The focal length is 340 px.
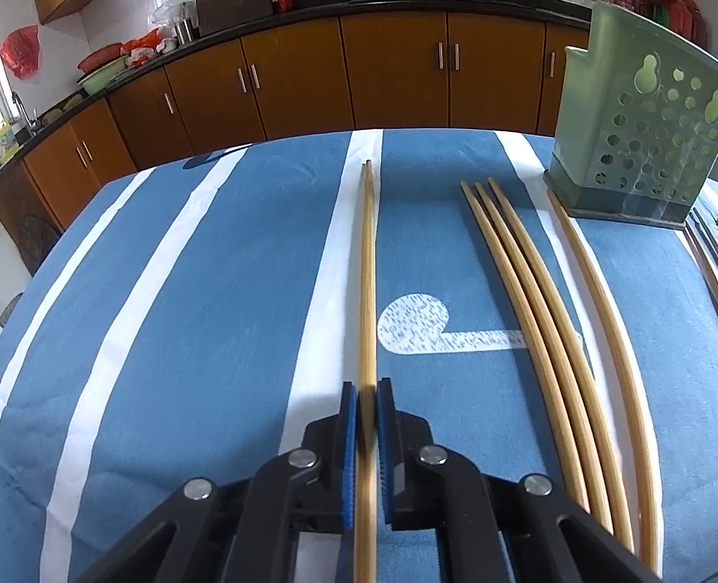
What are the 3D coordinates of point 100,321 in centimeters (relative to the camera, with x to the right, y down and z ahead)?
(-17.4, 1.7, 17.8)

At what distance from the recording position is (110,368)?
152 mm

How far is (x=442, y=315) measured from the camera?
0.152 meters

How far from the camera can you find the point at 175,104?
46.01 inches

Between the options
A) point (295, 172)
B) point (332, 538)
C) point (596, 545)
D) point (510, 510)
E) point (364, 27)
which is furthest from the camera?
point (364, 27)

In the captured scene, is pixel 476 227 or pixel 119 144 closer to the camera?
pixel 476 227

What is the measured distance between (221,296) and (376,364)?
0.096m

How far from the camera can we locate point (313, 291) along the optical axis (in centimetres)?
17.0

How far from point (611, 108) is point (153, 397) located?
0.287 metres

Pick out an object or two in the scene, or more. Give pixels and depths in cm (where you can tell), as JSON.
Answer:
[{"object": "green perforated utensil holder", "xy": [638, 138]}, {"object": "blue striped cloth", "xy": [203, 309], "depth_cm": 17.2}]

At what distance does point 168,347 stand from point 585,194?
0.267 meters

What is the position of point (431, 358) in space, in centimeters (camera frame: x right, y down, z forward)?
(3.1, 2.8, 13.8)

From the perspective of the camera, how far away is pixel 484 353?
0.136 m

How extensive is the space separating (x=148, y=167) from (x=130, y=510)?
5.938 feet

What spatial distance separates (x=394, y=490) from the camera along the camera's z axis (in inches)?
2.52

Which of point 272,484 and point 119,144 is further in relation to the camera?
point 119,144

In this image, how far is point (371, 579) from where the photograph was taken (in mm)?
81

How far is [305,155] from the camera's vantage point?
0.274 meters
